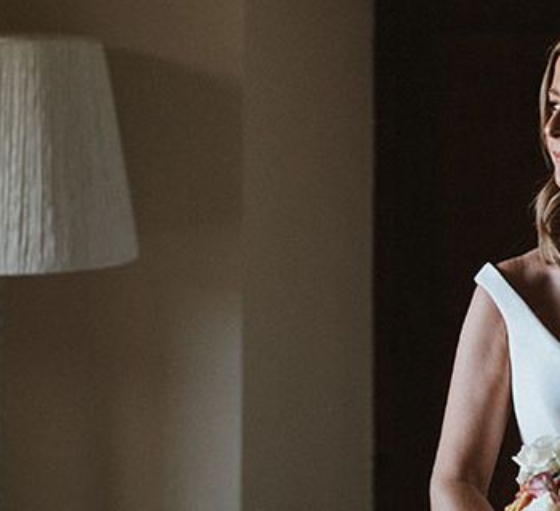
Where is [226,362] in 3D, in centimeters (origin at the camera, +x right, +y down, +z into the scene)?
(-10, 20, 277)

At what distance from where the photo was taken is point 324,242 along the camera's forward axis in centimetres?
320

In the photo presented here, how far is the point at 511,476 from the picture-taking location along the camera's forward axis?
345 centimetres

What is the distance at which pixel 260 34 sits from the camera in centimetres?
278

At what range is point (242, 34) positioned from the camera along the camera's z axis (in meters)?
2.70

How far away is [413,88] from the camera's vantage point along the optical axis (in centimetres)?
346

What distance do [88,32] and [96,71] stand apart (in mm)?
280

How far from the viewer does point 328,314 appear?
10.7ft

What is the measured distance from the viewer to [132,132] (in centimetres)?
275

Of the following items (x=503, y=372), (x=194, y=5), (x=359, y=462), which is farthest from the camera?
(x=359, y=462)

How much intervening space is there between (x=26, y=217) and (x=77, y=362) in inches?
21.5

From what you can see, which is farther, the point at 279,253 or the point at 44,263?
the point at 279,253

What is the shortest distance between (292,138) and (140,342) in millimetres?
541

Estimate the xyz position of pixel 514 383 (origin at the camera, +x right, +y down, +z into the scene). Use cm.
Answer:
(34, 19, 207)

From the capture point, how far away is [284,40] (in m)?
2.92

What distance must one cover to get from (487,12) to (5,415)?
1.48m

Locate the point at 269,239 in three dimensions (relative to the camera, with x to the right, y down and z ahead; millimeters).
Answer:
(-21, -32, 2885)

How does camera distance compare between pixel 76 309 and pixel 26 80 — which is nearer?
pixel 26 80

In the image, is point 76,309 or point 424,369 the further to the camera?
point 424,369

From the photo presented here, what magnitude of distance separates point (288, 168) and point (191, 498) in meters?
0.69

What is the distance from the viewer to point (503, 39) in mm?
3426

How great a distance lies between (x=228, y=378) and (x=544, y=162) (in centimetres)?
107

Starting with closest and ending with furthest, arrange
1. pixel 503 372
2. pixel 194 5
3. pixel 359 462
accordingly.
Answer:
pixel 503 372 → pixel 194 5 → pixel 359 462
